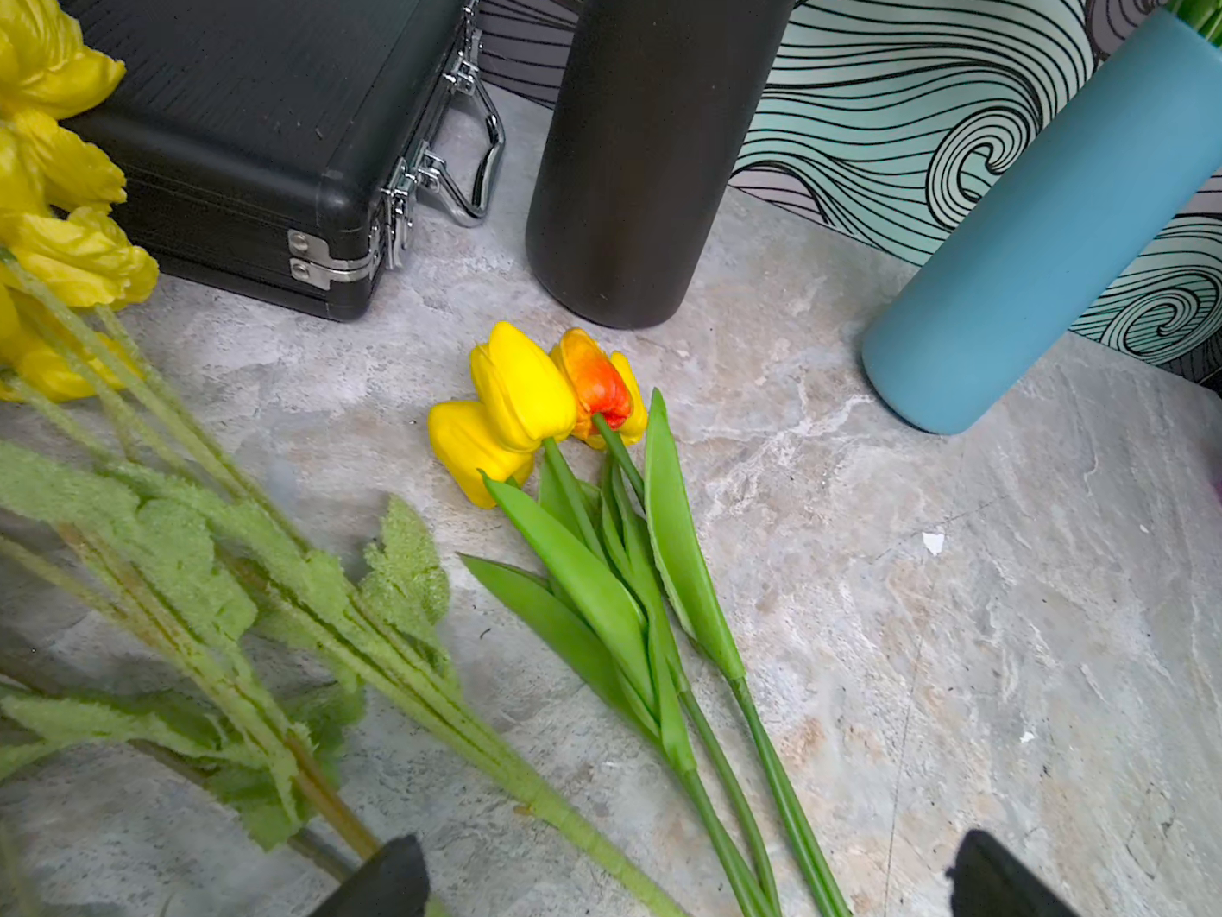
The distance separating the yellow bloom at (34,56) and the blue vase at (1168,107) is roughly 43.5 centimeters.
The yellow tulip bud at (523,388) is approximately 3.2 centimeters in width.
The overall length of the yellow tulip bud at (523,388) works out to 4.5 centimeters.
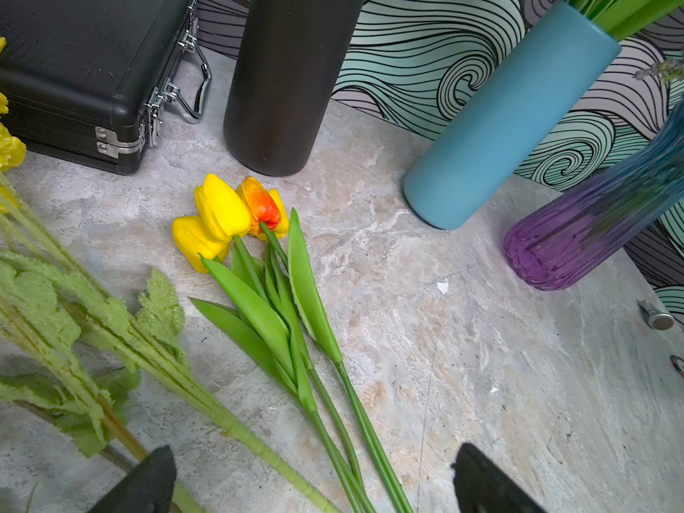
The distance separating the purple vase at (562,241) and the blue vase at (565,52) is roughly 21.2 centimeters.
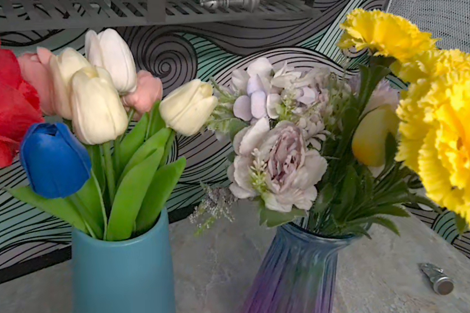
The distance separating the blue vase at (123,271) and the yellow bloom at (377,31) is roughly 24.8 centimeters.
